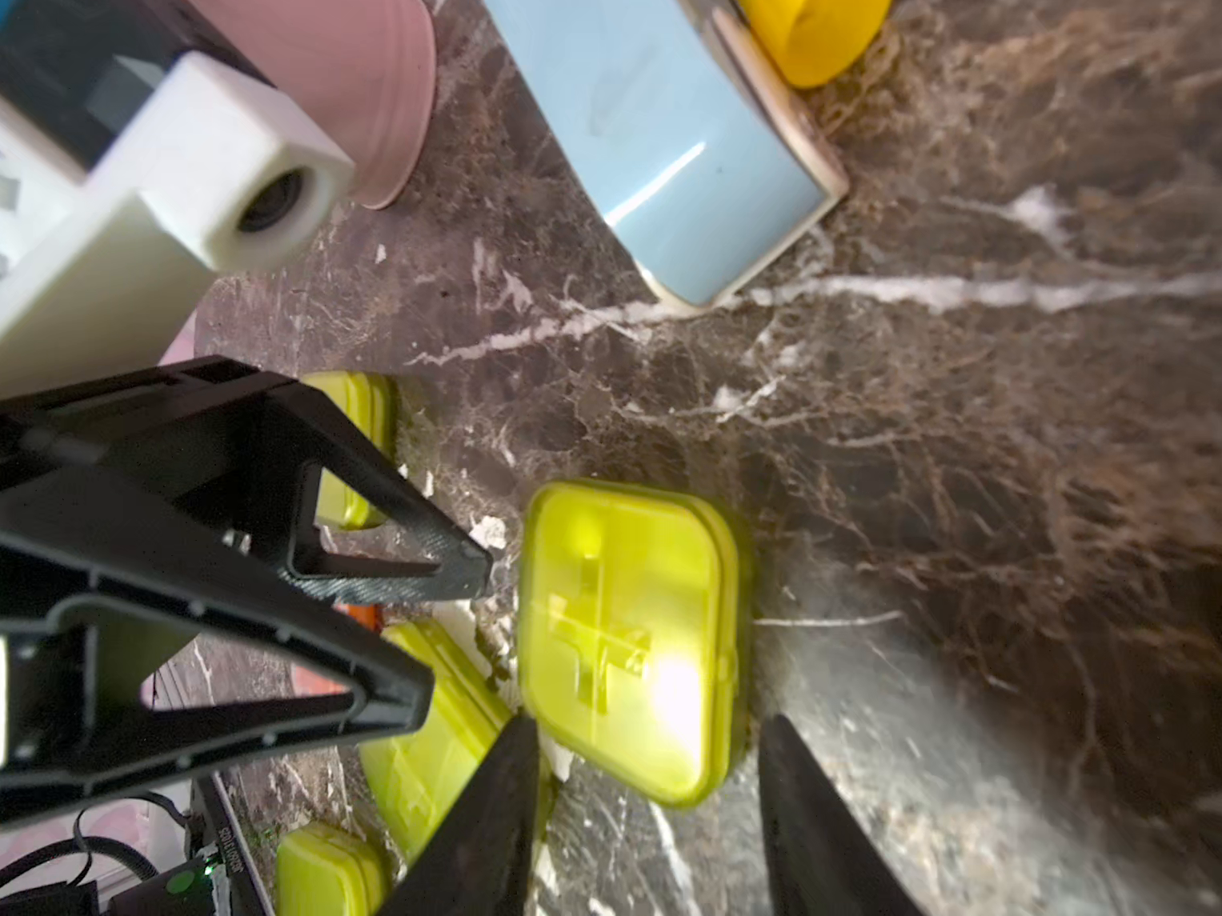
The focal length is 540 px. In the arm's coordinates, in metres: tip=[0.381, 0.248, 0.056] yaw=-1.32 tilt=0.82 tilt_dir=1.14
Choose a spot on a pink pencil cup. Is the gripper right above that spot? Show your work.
Pink pencil cup: pixel (311, 57)
Spot straight below the gripper: (773, 660)
Offset right in the image ≈ -0.160 m
Offset up in the image ≈ 0.181 m
Image right, in the arm's axes = (cos(yaw), sin(yaw)) = (cos(-1.32), sin(-1.32)) = (0.248, -0.969)
Image up, in the arm's axes = (-sin(yaw), cos(yaw)) = (0.969, 0.248)
Move = offset right * image right + offset up * image up = -0.160 * (0.248, -0.969) + 0.181 * (0.969, 0.248) = (0.136, 0.200) m
Goal = tip + move = (0.381, 0.248) + (0.136, 0.200) = (0.517, 0.448) m
Distance to move = sqrt(0.136^2 + 0.200^2) = 0.242 m
Lined up (within 0.02 m)? 0.242 >= 0.02, so no
